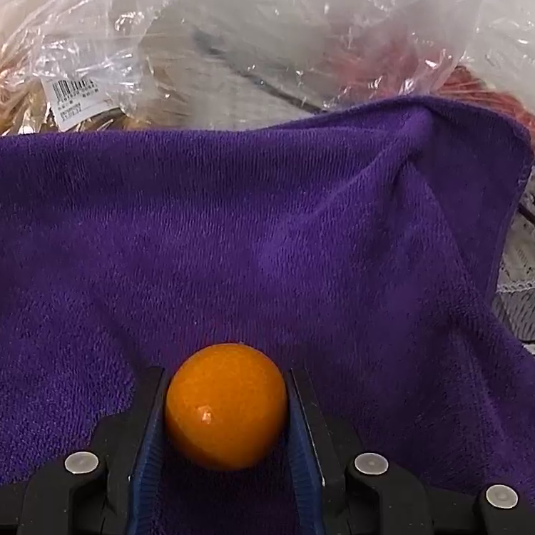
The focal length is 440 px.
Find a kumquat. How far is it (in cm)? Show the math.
Location: (225, 404)
Edge pixels: (165, 407), (287, 407)
Size in pixels = 287 − 165 = 122 px
Physical size ≈ 2.9 cm
Distance from the camera = focal length × physical size ÷ size in pixels = 440 × 2.9 ÷ 122 = 10.5 cm
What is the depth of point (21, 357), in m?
0.13
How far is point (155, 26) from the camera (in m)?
0.16
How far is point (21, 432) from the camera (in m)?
0.12
